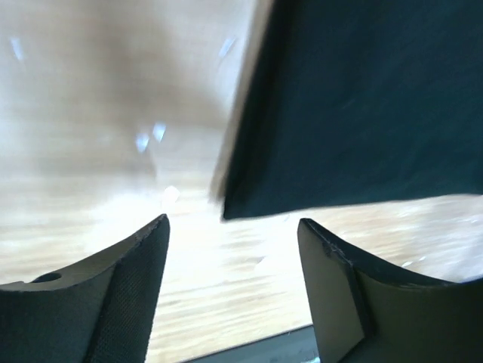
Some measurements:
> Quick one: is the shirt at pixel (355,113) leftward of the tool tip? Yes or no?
no
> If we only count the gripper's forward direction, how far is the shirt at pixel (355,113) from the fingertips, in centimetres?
~6.4 cm
